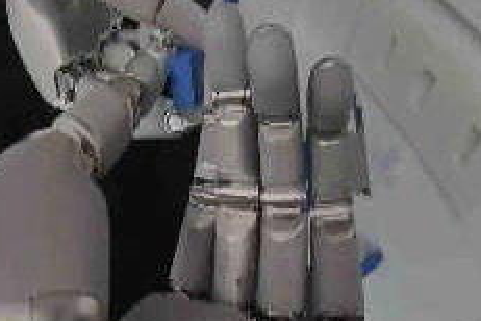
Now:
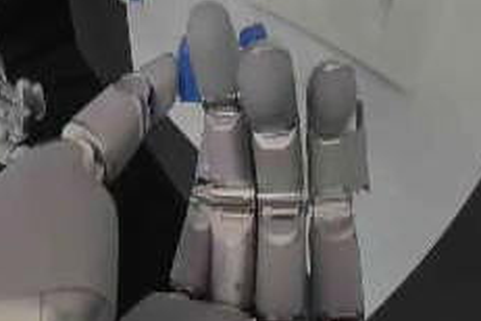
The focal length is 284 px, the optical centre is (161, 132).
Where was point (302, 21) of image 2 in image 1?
[395, 114]
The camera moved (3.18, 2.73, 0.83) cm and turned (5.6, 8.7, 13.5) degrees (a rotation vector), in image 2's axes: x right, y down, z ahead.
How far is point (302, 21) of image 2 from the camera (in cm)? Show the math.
Same point in image 1: (395, 114)
Lens distortion: too large to triangulate
Depth by eye: about 14.9 cm
